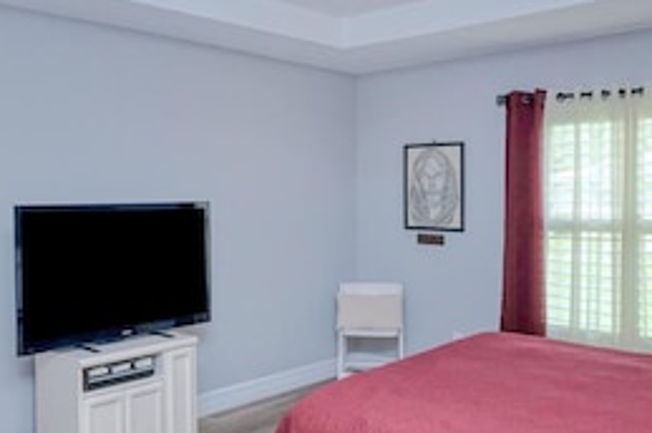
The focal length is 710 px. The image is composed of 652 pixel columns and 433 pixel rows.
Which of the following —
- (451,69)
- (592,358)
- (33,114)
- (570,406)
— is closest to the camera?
(570,406)

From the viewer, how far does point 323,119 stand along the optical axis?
5.41 m

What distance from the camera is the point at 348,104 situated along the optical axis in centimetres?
565

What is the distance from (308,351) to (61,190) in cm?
233

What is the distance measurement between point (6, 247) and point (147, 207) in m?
0.77

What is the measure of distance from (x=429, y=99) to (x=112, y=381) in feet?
10.0

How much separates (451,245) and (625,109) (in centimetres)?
145

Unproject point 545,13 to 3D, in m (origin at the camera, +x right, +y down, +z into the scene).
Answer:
(1.14, -1.07, 3.87)

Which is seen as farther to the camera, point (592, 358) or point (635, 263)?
point (635, 263)

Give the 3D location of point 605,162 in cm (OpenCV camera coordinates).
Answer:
(166, -32, 441)

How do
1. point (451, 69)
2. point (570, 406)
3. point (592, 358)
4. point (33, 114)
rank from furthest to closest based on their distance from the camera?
point (451, 69) > point (33, 114) > point (592, 358) > point (570, 406)

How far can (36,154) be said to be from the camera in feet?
11.8

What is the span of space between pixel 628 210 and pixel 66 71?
329 centimetres

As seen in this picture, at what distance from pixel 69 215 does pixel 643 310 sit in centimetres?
328

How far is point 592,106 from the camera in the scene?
4439 mm

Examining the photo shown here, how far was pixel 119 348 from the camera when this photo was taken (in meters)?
3.58

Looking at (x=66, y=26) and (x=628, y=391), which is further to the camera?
(x=66, y=26)

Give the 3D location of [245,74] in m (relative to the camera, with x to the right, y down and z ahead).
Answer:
(-0.56, -0.96, 4.78)

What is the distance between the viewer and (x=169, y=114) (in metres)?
4.28

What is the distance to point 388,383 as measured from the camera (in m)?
2.48

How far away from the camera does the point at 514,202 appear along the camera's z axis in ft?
15.5

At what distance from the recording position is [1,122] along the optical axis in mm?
3468

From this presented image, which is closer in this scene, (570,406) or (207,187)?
(570,406)
